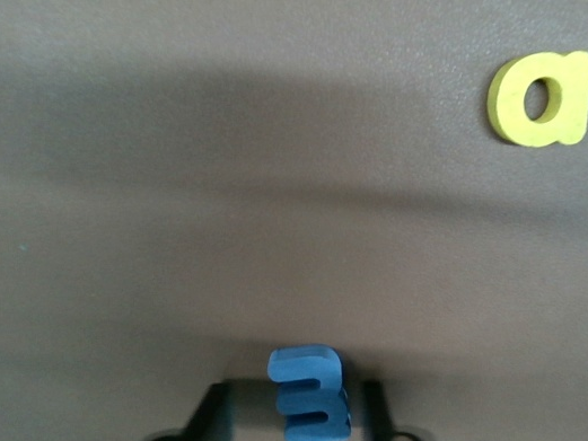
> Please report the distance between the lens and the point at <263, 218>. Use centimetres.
13.7
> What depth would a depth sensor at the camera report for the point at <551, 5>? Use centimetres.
11.4
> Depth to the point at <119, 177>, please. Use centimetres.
13.8
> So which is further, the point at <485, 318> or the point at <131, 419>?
point at <131, 419>
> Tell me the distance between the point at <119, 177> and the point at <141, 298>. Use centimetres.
4.1
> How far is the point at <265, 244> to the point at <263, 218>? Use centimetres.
0.9
